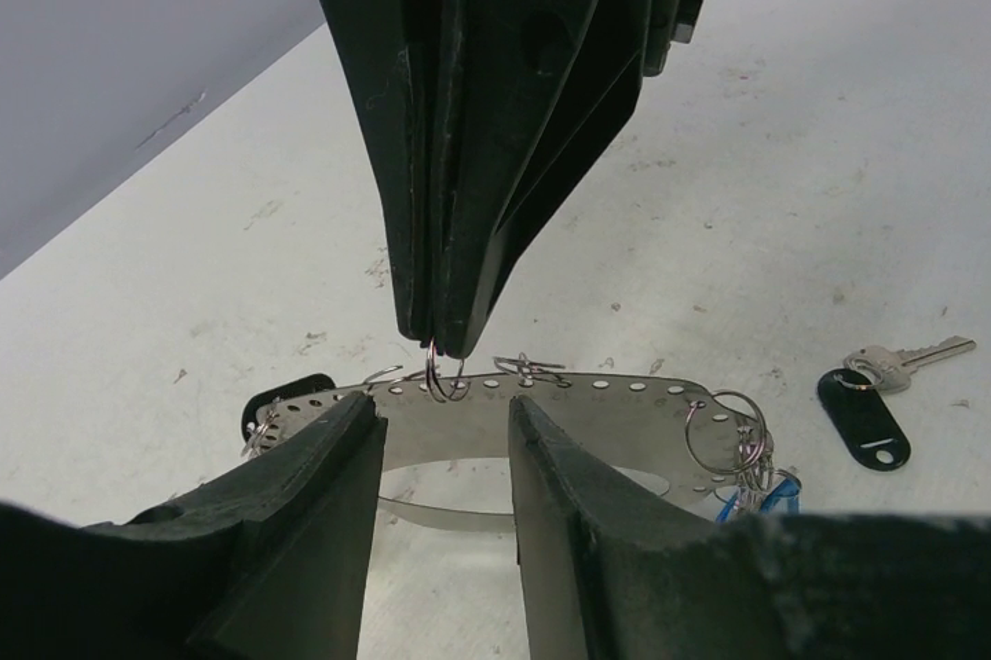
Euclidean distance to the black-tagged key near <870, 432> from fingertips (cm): 21
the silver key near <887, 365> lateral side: right
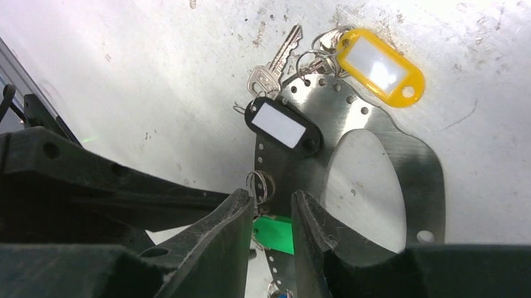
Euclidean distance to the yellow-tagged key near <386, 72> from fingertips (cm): 8
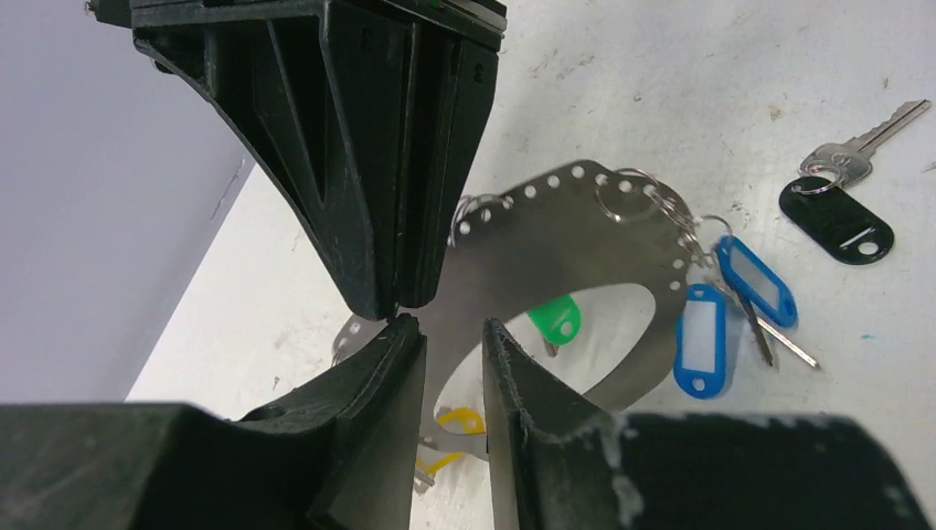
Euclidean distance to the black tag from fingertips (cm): 18
